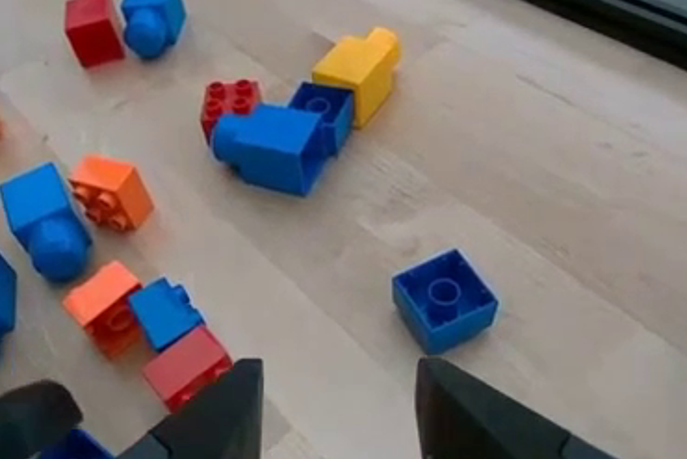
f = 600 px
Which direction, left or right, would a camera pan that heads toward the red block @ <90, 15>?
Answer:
left
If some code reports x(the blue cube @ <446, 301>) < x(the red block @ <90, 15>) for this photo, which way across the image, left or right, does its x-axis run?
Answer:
left
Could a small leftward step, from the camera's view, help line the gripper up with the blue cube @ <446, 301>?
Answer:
no
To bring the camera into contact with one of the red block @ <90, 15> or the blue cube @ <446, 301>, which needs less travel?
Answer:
the blue cube
